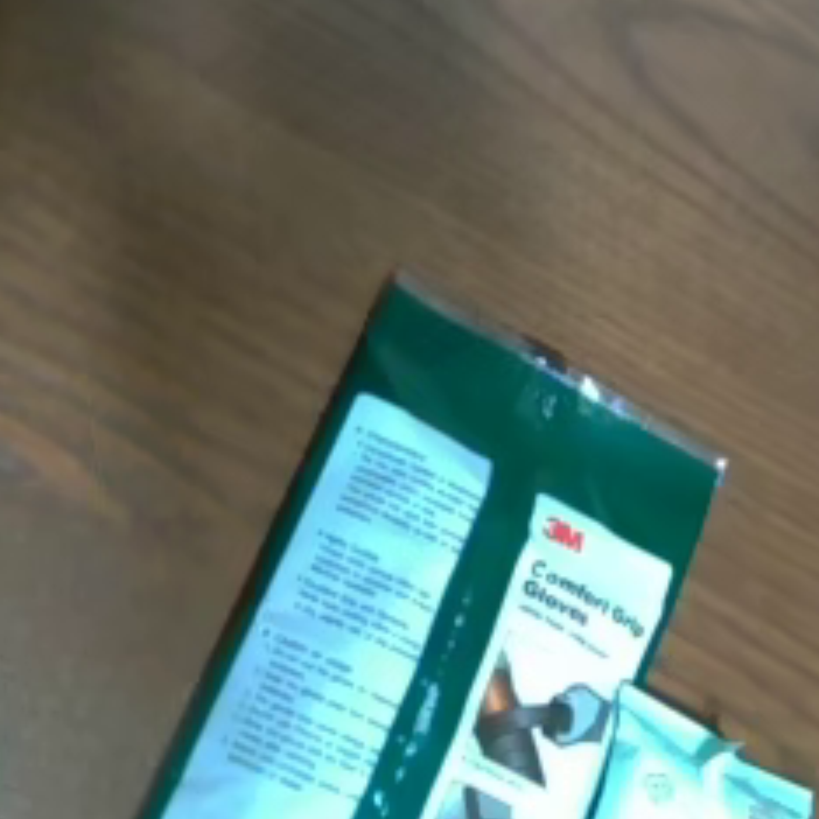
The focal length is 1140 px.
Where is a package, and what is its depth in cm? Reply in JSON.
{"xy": [365, 810], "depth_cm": 33.4}
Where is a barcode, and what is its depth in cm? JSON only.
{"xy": [761, 810], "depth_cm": 38.0}
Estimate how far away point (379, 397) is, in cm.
37.9
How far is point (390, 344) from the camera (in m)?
0.386
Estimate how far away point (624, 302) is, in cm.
42.5
